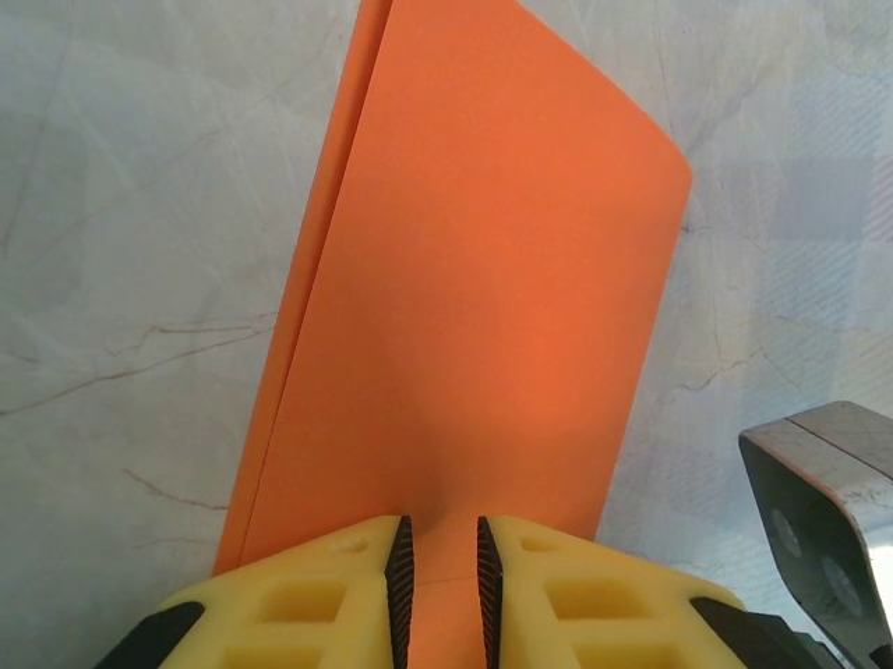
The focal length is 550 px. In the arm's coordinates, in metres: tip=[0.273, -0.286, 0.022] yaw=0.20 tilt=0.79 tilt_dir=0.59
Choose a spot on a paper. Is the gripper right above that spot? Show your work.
Paper: pixel (473, 279)
Spot straight below the gripper: (421, 531)
Gap right in the image: about 0.012 m
Gap up in the image: about 0.044 m
Image right, in the arm's axes = (cos(yaw), sin(yaw)) = (cos(0.20), sin(0.20)) = (0.980, 0.199)
Image up, in the arm's axes = (-sin(yaw), cos(yaw)) = (-0.199, 0.980)
Move = gap right * image right + gap up * image up = 0.012 * (0.980, 0.199) + 0.044 * (-0.199, 0.980) = (0.003, 0.046) m
Target = tip + move = (0.273, -0.286) + (0.003, 0.046) = (0.276, -0.240) m
Length of the move = sqrt(0.003^2 + 0.046^2) = 0.046 m
Lined up (within 0.02 m)? 0.046 >= 0.02, so no
